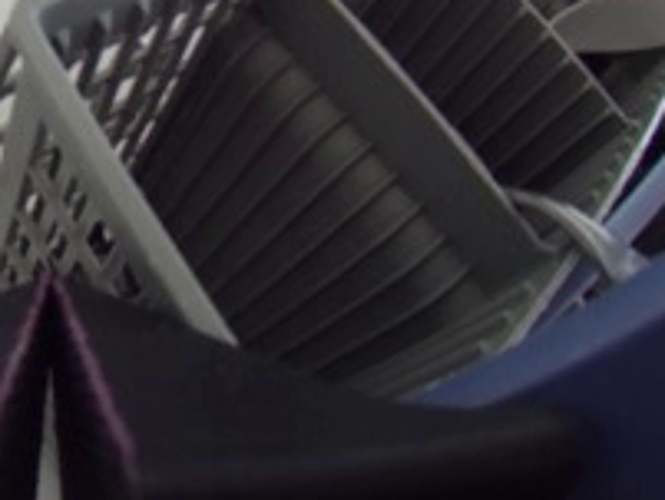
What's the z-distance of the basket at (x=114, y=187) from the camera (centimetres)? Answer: 8.7
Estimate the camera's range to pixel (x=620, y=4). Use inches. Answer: 6.9
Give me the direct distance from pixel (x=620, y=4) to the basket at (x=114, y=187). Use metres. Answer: 0.145
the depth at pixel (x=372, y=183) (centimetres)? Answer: 13.6
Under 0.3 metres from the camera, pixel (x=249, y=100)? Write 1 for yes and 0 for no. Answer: 1
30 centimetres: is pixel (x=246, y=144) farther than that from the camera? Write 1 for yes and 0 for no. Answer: 0
